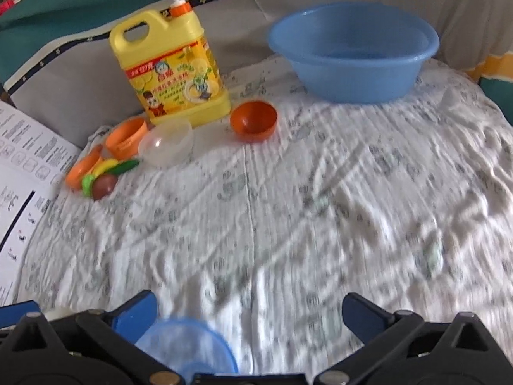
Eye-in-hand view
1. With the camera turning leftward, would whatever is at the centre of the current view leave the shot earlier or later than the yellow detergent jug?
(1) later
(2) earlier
2
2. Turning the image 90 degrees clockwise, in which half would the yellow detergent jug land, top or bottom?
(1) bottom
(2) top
2
